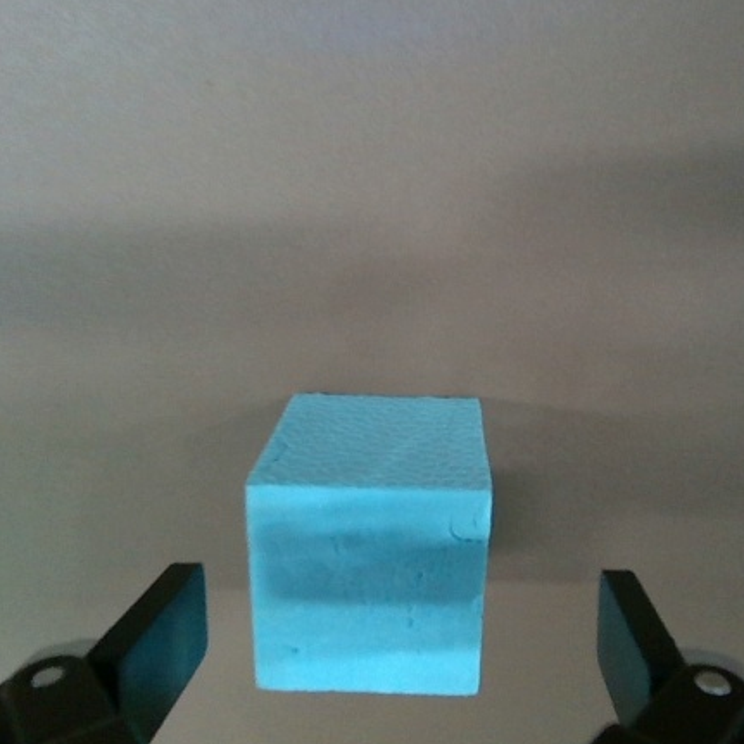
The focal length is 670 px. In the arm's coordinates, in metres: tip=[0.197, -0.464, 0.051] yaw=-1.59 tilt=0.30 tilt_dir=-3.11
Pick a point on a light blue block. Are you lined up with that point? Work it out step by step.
Light blue block: pixel (372, 541)
Spot straight below the gripper: (403, 601)
Offset right in the image ≈ -0.006 m
Offset up in the image ≈ 0.018 m
Image right, in the arm's axes = (cos(yaw), sin(yaw)) = (cos(-1.59), sin(-1.59)) = (-0.019, -1.000)
Image up, in the arm's axes = (-sin(yaw), cos(yaw)) = (1.000, -0.019)
Move = offset right × image right + offset up × image up = -0.006 × (-0.019, -1.000) + 0.018 × (1.000, -0.019) = (0.018, 0.006) m
New position = tip + move = (0.197, -0.464) + (0.018, 0.006) = (0.215, -0.458) m
Length of the move = √(0.018² + 0.006²) = 0.019 m
Lined up (within 0.02 m)? 0.019 < 0.02, so yes
